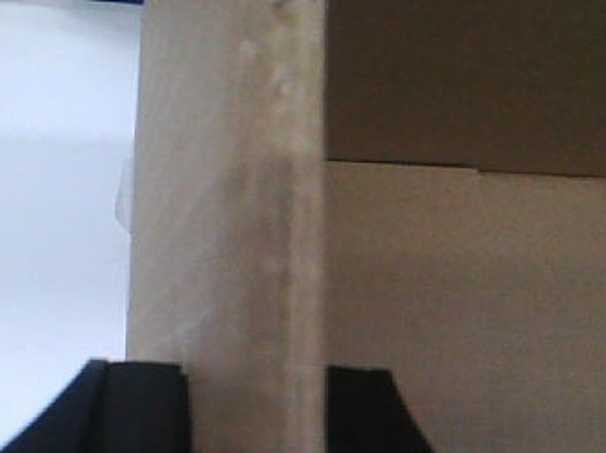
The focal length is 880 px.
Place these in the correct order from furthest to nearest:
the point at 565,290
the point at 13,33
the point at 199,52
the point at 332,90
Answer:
the point at 13,33 > the point at 565,290 > the point at 332,90 > the point at 199,52

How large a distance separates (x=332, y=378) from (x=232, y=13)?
0.04 m

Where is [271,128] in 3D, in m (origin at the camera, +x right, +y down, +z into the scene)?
(-0.003, -0.009, 0.082)

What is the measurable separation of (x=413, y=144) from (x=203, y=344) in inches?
9.77

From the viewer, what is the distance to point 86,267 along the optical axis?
0.59 meters

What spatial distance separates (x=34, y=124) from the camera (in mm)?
640

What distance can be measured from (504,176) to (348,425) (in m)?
0.30

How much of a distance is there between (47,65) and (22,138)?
7.6 cm

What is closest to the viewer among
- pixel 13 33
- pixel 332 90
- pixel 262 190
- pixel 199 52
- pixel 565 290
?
pixel 262 190

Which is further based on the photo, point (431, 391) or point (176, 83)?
point (431, 391)

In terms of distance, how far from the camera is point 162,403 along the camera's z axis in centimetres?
10.0

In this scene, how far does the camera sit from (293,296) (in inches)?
2.97

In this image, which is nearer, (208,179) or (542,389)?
(208,179)

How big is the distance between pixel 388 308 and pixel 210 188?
250 mm

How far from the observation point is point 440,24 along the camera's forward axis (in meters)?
0.20

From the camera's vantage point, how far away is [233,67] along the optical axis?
9.6cm

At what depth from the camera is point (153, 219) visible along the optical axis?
0.562 ft

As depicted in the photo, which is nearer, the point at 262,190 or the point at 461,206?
the point at 262,190

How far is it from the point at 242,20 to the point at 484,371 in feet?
0.93

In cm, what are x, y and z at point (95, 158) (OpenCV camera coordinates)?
(-15.2, -5.0, 63.8)

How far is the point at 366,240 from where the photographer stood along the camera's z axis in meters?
0.35

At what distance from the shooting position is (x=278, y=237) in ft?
0.26

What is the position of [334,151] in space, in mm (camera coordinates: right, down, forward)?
(12, -29, 341)
